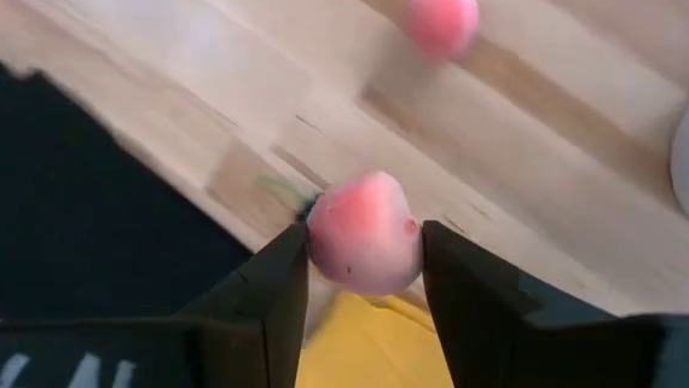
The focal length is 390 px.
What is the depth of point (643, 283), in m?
0.186
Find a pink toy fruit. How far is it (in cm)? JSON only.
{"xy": [441, 21], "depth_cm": 16.3}
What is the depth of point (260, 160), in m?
0.216
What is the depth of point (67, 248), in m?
0.229
